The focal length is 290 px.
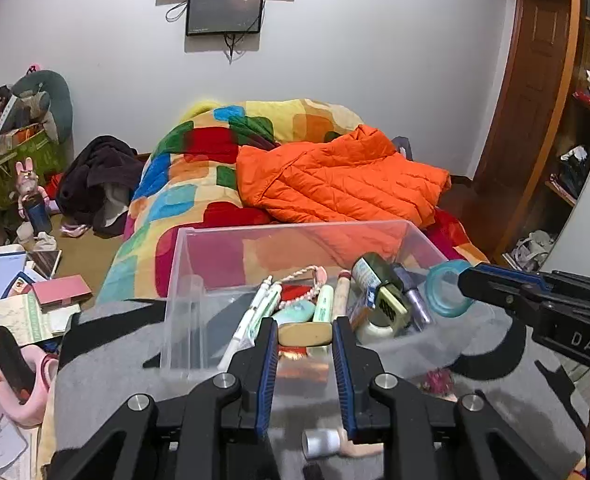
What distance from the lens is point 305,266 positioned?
31.5 centimetres

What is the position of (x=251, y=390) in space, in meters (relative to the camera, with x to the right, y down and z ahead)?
(-0.013, 0.043, 0.074)

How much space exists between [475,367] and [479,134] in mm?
2501

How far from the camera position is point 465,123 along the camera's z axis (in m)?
1.92

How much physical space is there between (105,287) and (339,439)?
466 millimetres

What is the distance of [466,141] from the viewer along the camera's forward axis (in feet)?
6.68

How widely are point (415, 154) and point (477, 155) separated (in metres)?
0.70

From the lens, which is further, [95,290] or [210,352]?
[95,290]

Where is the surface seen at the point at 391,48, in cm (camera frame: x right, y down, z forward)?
(59.8, -123.5, 147.1)

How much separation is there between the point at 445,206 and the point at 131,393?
2254 millimetres

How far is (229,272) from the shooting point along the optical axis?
0.30 metres

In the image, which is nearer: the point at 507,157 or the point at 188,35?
the point at 188,35

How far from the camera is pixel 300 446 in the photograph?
17.1 cm

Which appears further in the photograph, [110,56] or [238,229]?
[110,56]

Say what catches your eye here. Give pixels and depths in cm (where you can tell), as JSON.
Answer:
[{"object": "white cap", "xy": [330, 443], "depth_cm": 16.3}, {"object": "small tan oblong block", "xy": [305, 333], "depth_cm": 11.8}, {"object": "clear plastic bin", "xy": [195, 289]}]

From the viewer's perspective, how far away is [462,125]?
6.308 feet

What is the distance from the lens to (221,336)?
0.25 meters

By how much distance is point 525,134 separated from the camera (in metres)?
1.50
